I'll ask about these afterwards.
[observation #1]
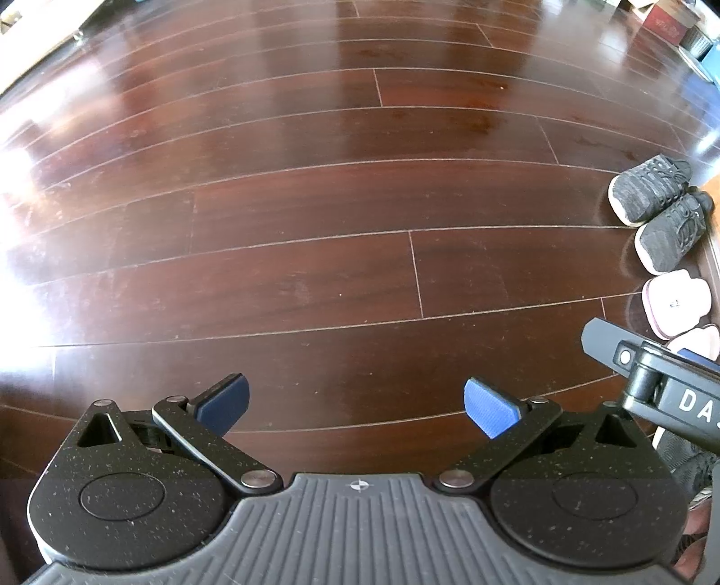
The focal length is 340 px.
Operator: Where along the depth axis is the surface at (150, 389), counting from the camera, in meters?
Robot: 0.347 m
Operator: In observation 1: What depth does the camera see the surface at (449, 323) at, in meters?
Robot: 0.373 m
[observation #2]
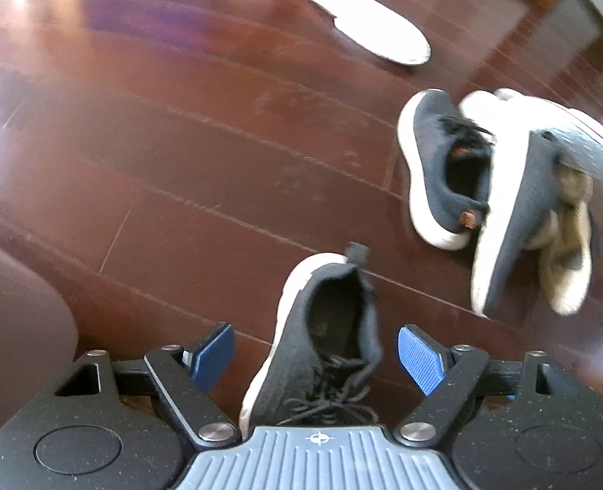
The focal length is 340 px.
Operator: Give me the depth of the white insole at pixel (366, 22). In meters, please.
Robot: 0.514 m
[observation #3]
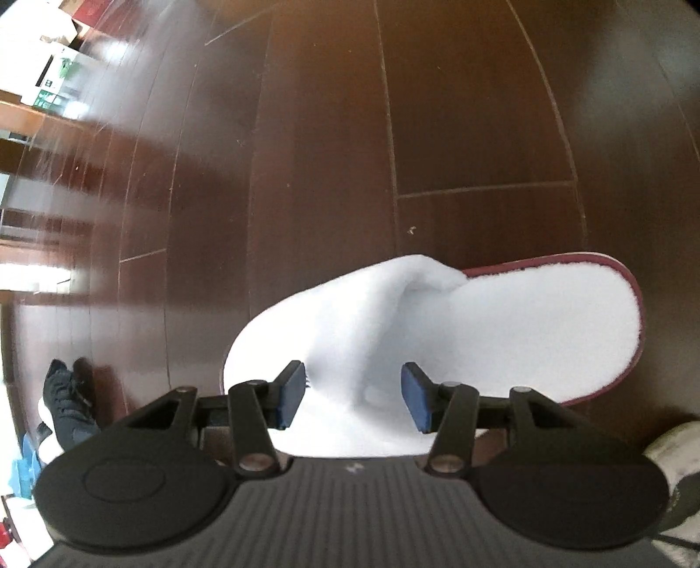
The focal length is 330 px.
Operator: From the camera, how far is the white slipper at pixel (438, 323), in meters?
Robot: 0.183 m
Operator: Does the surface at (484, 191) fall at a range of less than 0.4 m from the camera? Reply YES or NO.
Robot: YES
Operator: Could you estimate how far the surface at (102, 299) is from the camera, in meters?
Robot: 0.364 m
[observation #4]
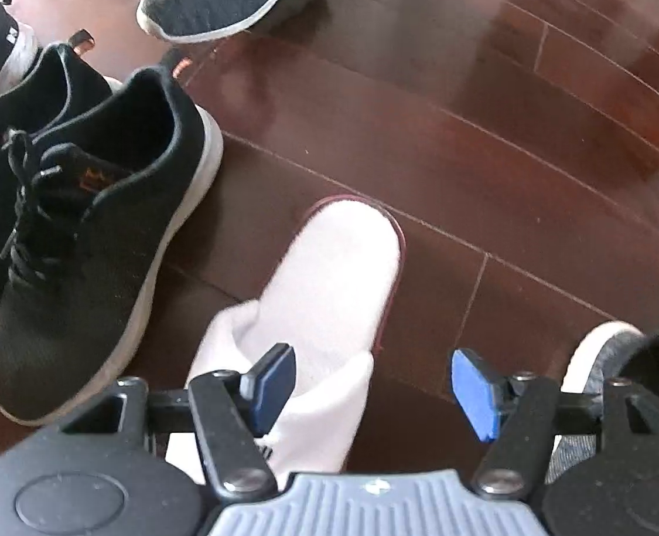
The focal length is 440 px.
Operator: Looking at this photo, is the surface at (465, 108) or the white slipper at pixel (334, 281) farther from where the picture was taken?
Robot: the surface at (465, 108)
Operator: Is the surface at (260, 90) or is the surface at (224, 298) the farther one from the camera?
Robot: the surface at (260, 90)
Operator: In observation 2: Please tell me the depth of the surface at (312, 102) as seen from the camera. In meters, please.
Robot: 0.463 m
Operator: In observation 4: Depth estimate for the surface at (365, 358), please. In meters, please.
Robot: 0.277 m
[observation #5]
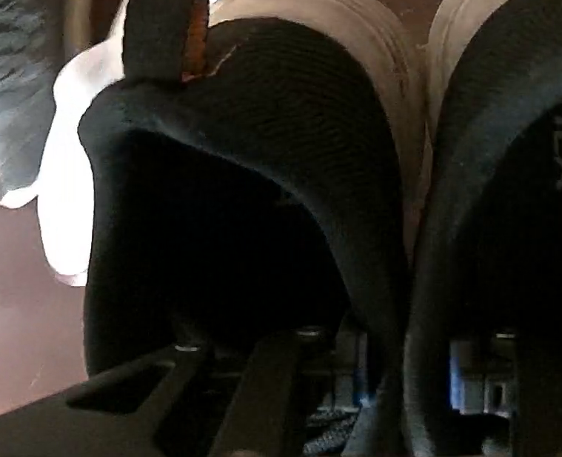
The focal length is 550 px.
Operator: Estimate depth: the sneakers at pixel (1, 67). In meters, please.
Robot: 0.386 m
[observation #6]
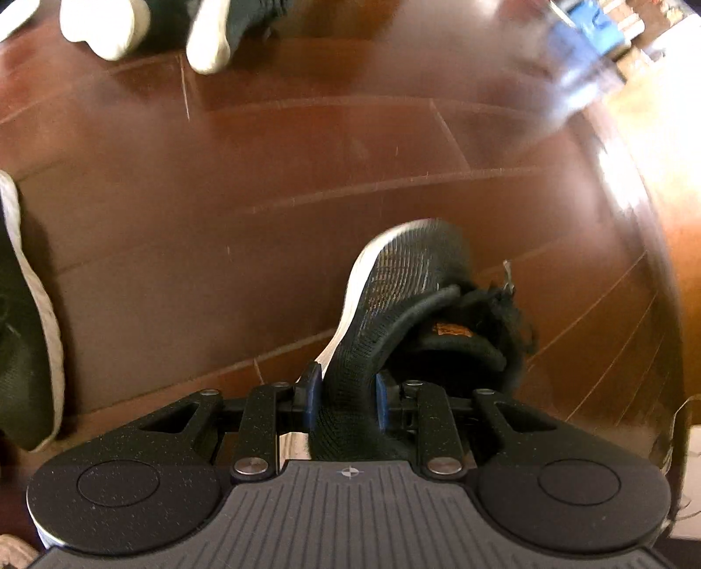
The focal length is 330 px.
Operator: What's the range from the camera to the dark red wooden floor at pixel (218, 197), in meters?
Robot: 0.246 m
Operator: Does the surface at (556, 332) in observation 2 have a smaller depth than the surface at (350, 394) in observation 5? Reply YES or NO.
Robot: NO
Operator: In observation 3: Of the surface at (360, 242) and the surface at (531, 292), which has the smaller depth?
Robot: the surface at (531, 292)
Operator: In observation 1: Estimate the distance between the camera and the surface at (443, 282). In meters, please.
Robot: 0.384 m
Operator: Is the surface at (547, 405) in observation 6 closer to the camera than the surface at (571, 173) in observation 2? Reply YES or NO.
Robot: YES
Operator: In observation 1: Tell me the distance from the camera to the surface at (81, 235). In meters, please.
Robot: 0.389 m
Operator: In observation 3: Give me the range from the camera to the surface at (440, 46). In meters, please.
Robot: 0.204 m
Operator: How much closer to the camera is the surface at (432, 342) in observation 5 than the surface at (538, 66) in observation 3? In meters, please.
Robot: 0.071 m
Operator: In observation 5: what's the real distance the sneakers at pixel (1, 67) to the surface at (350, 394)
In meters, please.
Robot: 0.406 m
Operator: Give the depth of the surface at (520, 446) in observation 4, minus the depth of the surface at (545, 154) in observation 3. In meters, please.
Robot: -0.113 m
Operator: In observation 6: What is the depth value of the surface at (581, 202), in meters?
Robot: 0.465 m
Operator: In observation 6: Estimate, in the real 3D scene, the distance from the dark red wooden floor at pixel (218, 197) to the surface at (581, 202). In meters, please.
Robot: 0.570 m
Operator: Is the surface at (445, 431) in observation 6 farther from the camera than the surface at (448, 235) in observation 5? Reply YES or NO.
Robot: NO
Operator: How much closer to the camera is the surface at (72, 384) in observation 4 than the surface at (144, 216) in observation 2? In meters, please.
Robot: 0.126 m
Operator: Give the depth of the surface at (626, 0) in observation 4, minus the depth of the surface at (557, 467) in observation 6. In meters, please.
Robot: 0.459 m
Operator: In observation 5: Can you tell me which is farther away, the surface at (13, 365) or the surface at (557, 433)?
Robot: the surface at (13, 365)
